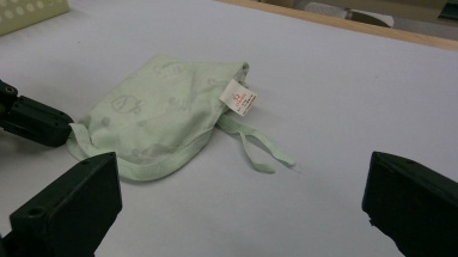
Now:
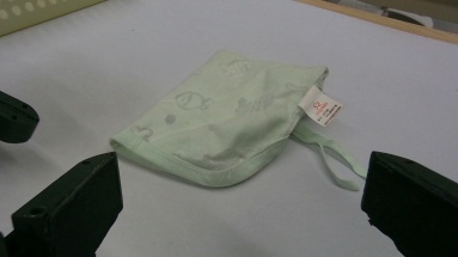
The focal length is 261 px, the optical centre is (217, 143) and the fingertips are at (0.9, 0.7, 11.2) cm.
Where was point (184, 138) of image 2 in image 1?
[118, 137]
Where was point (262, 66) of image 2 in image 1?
[192, 66]
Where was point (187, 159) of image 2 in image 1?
[119, 156]
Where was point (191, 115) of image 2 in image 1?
[125, 116]
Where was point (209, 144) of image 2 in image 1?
[139, 141]
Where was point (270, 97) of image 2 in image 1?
[194, 93]
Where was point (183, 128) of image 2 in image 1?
[117, 129]
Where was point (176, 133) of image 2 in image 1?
[111, 133]
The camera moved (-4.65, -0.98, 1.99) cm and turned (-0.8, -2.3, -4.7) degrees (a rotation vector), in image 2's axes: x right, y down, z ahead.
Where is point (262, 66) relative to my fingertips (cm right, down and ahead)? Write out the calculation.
Match in image 1: (192, 66)
Lens distortion: small
Without the rotation = (192, 66) rotated by (0.8, 2.3, 4.7) degrees = (209, 61)
Parallax in x = 209 - 262 = -53 px
Pixels from centre = 209 - 217 = -8 px
Depth = (focal length · move right - pixels from centre · move ahead) / parallax = (261 · (-4.65) - (-8) · 1.99) / (-53) = (-1213.65 - (-15.92)) / (-53) = -1197.73 / (-53) = 22.6 cm
Right of the camera = (x - centre x) · depth / focal length = (262 - 217) · 22.6 / 261 = 3.9 cm
Down from the camera = (y - centre y) · depth / focal length = (66 - 143) · 22.6 / 261 = -6.7 cm
Offset = (right, down, depth) - fingertips = (3.9, -6.7, 22.6) - (0.9, 0.7, 11.2) = (3.0, -7.4, 11.4) cm
Would closing now pinch that exact spot? no
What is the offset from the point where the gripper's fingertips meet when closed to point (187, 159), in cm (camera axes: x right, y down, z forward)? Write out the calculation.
Match in image 1: (119, 156)
Lens distortion: small
Without the rotation = (119, 156) rotated by (0.8, 2.3, 4.7) degrees = (130, 145)
Parallax in x = 130 - 187 = -57 px
Pixels from centre = 130 - 217 = -87 px
Depth = (focal length · move right - pixels from centre · move ahead) / parallax = (261 · (-4.65) - (-87) · 1.99) / (-57) = (-1213.65 - (-173.13)) / (-57) = -1040.52 / (-57) = 18.3 cm
Right of the camera = (x - centre x) · depth / focal length = (187 - 217) · 18.3 / 261 = -2.1 cm
Down from the camera = (y - centre y) · depth / focal length = (159 - 143) · 18.3 / 261 = 1.1 cm
Offset = (right, down, depth) - fingertips = (-2.1, 1.1, 18.3) - (0.9, 0.7, 11.2) = (-3.0, 0.4, 7.1) cm
Would closing now pinch that exact spot? no
